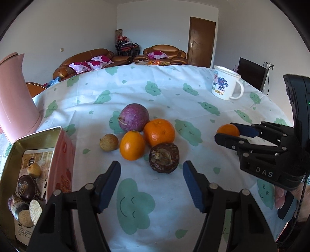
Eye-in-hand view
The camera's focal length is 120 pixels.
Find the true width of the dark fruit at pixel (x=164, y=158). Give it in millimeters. 38 mm wide.
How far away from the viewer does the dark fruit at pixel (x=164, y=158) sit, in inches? Maybe 5.4 in.
